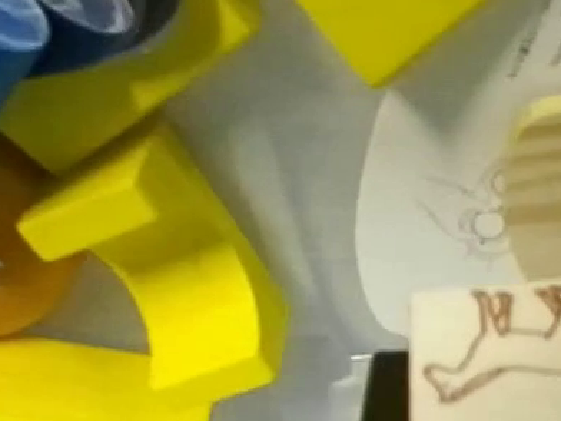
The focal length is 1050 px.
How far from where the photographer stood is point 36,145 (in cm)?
23.2

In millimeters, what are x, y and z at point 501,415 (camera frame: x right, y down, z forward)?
(29, 27, 133)

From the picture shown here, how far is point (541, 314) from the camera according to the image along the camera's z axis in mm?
147

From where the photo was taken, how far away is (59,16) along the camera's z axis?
8.30 inches

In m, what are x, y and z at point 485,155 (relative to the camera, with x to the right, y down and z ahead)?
(0.047, -0.013, 0.238)

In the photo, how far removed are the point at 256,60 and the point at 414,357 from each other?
109 millimetres

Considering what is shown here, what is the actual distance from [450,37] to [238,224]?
73 millimetres

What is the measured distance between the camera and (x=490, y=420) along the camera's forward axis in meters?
0.133

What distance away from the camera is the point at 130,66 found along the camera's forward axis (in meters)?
0.220

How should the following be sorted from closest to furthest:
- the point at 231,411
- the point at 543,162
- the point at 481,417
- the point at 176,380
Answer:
the point at 481,417, the point at 543,162, the point at 176,380, the point at 231,411

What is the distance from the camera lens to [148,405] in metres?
0.270

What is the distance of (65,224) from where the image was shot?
0.745 ft

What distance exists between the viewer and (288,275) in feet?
0.895

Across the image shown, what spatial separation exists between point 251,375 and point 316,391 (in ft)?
0.176

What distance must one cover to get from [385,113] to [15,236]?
88mm

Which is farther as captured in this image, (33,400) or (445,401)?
(33,400)

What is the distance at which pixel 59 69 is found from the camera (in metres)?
0.216

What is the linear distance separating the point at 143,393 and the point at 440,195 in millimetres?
91

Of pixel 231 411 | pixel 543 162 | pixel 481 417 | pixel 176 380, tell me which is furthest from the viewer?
pixel 231 411

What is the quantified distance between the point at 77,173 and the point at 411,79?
0.075 meters

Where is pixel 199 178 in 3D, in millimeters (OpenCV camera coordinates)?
(-18, -7, 246)

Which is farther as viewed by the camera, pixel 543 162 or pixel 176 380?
pixel 176 380

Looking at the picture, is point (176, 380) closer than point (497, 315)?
No
